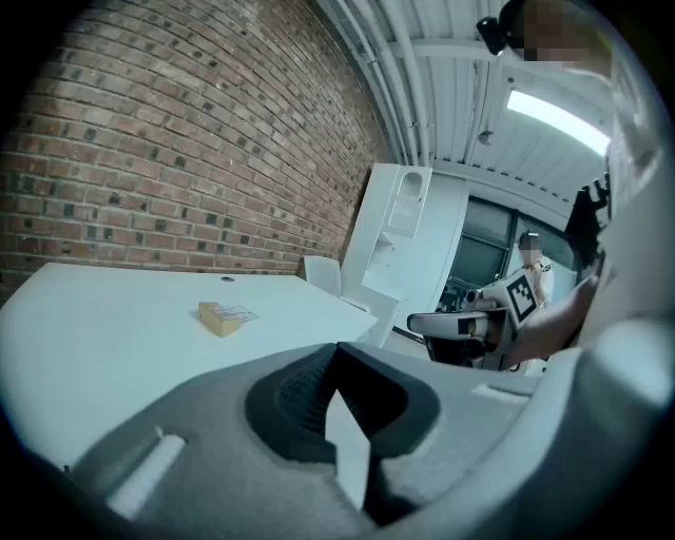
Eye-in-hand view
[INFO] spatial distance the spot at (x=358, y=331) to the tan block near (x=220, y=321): 441 millimeters
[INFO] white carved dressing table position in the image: not in this picture
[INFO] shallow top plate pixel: not in frame
